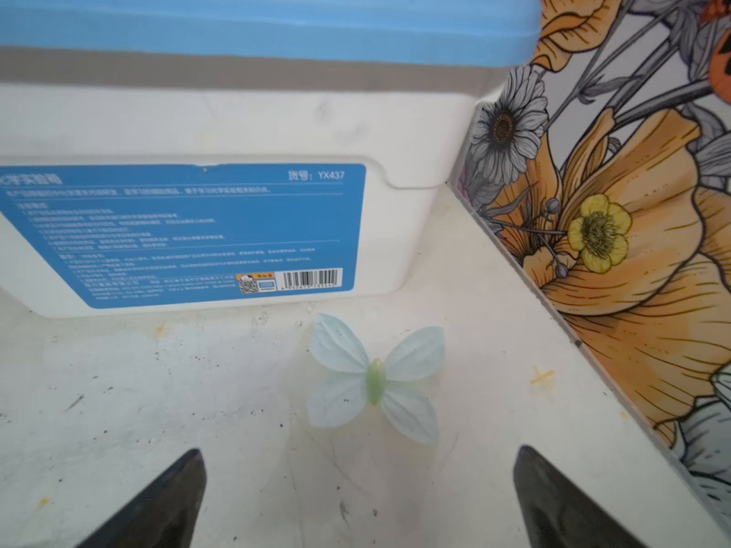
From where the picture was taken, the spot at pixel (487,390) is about 22 cm away.
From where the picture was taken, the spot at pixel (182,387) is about 20 cm away.
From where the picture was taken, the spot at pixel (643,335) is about 25 cm away.
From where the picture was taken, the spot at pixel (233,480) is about 17 cm away.
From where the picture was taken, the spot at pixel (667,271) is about 23 cm away.
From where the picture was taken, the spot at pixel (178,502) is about 8 cm away.
